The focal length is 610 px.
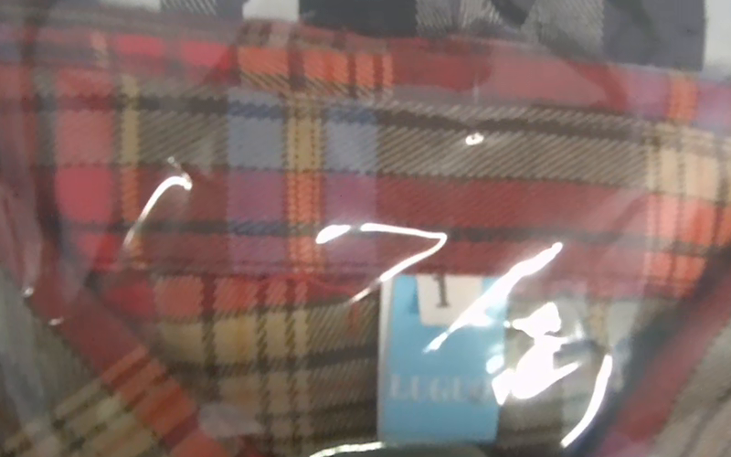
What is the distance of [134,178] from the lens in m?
0.087

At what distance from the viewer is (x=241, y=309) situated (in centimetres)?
9.3

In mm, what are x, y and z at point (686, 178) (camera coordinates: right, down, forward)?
(56, -8, 105)

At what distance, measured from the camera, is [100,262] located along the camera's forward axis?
0.089 meters

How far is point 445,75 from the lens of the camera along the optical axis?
96 millimetres

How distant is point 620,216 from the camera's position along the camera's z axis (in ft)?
0.339

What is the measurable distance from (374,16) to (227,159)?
36mm

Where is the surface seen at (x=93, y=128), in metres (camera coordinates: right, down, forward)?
(-0.038, -0.013, 0.087)

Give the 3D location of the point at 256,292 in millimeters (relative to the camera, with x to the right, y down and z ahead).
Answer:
(-16, 9, 93)

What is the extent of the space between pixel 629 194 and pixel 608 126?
11 millimetres

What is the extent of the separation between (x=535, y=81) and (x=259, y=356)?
60mm

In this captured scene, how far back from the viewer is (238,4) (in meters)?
0.098

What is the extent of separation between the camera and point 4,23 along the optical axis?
0.284 feet

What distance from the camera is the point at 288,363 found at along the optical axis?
0.315 feet

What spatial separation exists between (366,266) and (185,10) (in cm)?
4.7

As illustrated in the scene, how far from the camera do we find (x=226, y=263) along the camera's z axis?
0.092m
